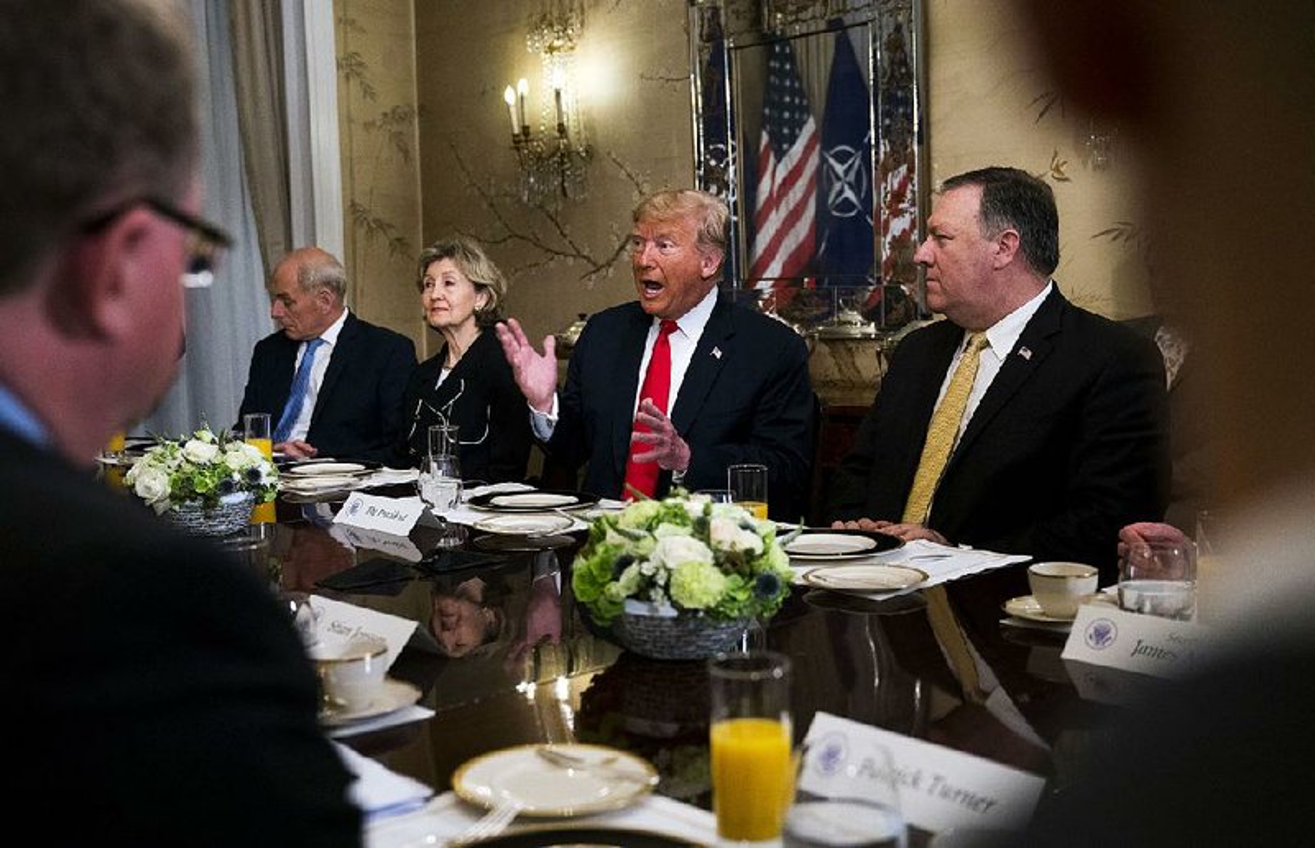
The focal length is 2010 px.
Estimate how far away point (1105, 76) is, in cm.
80.4
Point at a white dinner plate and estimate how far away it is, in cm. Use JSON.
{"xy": [554, 779], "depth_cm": 152.3}
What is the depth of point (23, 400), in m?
1.16
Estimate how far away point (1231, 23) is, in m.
0.76
